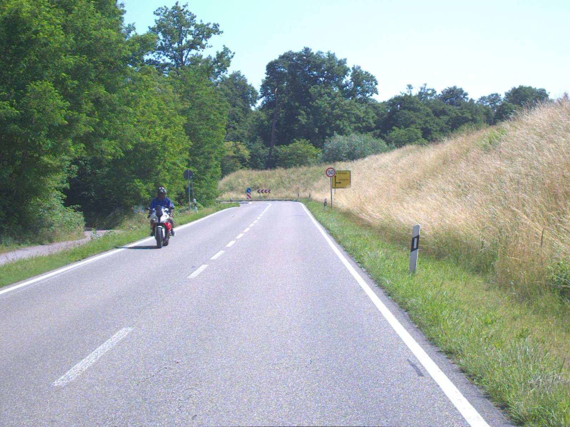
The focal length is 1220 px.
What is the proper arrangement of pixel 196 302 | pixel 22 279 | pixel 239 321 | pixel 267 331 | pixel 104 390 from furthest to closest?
pixel 22 279, pixel 196 302, pixel 239 321, pixel 267 331, pixel 104 390

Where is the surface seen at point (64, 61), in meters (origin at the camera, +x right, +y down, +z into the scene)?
(-8.46, -5.78, 46.85)

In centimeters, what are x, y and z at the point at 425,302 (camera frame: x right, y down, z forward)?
(178, 112, 1538)

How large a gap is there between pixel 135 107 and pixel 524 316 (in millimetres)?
38240

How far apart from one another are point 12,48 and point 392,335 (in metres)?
35.8

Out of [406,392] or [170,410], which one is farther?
[406,392]

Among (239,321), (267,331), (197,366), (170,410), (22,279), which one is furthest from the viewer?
(22,279)

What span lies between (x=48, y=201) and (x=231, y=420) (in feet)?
151

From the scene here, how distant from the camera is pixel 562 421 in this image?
25.0 ft

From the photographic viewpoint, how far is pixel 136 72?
52.3 metres

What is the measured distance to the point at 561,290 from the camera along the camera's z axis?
16178 mm

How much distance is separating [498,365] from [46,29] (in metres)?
38.0

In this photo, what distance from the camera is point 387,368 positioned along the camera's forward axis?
10485mm

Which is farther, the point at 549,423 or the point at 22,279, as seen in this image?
the point at 22,279

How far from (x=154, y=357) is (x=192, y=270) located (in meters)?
11.7

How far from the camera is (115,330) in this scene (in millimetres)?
13210

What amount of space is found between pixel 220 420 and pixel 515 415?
2031mm

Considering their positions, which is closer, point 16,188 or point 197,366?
point 197,366

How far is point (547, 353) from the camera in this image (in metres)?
10.2

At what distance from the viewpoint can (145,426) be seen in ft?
25.8

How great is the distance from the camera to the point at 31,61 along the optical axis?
153ft

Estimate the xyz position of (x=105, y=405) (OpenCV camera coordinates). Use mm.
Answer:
(-1255, 1340, 8581)

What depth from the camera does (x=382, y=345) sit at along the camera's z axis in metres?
12.0
